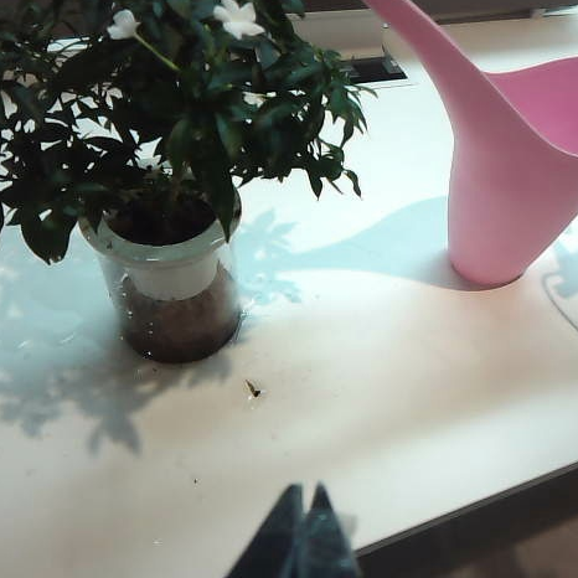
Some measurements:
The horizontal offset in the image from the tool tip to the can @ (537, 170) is 5.4 in to the right.
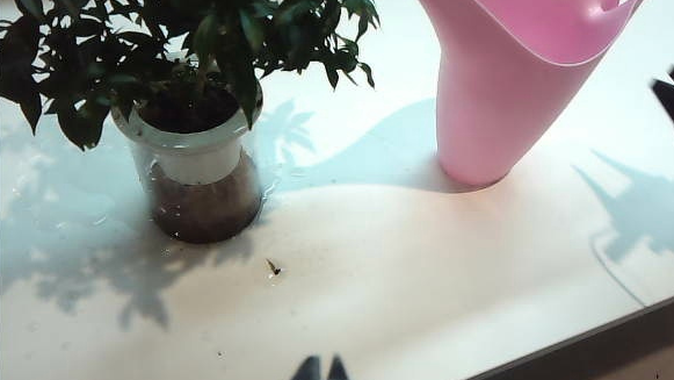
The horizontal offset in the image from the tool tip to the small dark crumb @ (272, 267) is 3.4 in to the left.
